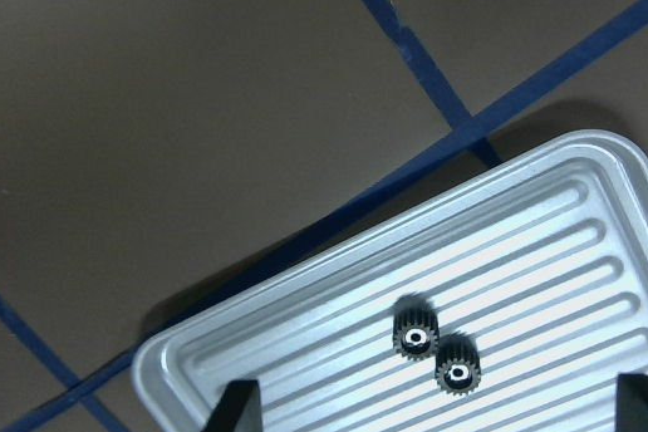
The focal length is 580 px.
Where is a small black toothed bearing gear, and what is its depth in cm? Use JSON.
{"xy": [457, 373], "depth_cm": 27.7}
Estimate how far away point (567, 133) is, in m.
0.24
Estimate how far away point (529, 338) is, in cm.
27.9
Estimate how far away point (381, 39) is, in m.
0.24
